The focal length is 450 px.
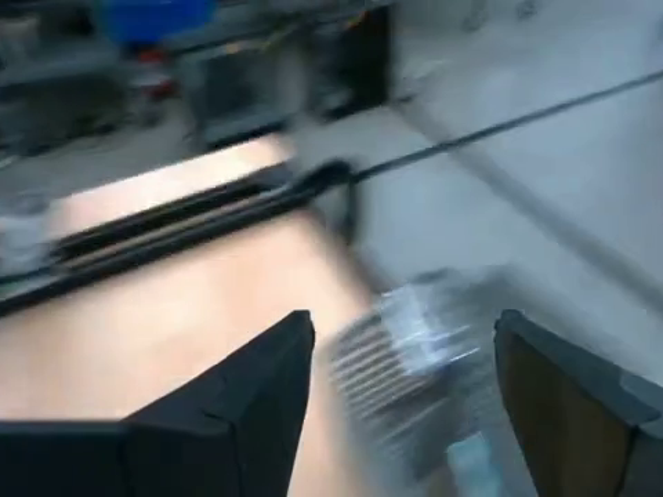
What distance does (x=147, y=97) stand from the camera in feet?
8.257

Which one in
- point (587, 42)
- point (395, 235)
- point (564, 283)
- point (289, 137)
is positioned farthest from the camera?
point (587, 42)

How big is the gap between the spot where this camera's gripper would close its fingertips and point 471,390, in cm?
16.5

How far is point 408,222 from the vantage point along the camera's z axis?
1782 millimetres

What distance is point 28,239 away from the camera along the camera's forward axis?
0.521 meters

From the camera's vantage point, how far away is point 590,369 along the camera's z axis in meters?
0.072

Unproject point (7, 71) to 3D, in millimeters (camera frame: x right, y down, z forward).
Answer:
(-1498, -823, 2158)

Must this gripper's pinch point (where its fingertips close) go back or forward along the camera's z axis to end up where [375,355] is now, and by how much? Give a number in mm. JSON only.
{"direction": "forward", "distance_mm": 143}

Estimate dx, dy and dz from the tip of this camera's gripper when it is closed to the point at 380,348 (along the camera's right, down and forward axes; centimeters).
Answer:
(1.0, 3.8, 14.5)

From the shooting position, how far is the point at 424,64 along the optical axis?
2.854m

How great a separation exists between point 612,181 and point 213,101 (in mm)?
1852

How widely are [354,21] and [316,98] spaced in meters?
0.426

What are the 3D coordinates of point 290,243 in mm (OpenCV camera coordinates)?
(-46, -6, 522)

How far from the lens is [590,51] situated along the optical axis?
284.0cm

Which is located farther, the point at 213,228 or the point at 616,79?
the point at 616,79

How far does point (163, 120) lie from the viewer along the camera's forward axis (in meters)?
2.473

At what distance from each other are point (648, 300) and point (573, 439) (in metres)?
1.681

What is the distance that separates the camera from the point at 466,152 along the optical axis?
2.111m

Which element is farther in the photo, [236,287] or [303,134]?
[303,134]

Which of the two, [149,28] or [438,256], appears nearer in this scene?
[438,256]

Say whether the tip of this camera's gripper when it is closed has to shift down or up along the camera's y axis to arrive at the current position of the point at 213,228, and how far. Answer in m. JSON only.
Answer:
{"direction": "up", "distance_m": 0.042}

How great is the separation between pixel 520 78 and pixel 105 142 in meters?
2.365

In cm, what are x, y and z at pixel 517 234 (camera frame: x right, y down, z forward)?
(72.0, -5.6, 168.0)

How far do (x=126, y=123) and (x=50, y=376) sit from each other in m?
2.364

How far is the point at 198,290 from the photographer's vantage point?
1.576 ft

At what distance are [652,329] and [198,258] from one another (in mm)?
1437

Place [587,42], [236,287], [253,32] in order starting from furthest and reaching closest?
[587,42], [253,32], [236,287]
